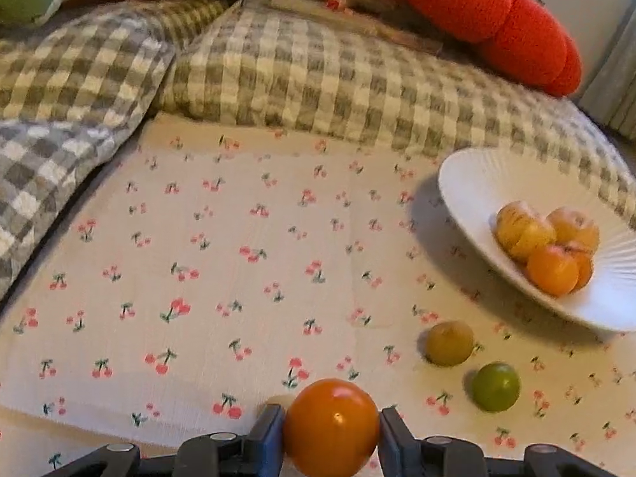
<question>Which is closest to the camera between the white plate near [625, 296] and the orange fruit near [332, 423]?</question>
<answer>The orange fruit</answer>
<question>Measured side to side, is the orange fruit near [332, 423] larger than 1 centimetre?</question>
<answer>Yes</answer>
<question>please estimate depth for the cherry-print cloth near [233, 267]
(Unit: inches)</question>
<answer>Roughly 11.5 inches</answer>
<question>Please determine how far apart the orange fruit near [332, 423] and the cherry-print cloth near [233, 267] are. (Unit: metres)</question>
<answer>Roughly 0.175 metres</answer>
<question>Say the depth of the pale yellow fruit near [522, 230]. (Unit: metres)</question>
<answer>Roughly 0.329 metres</answer>
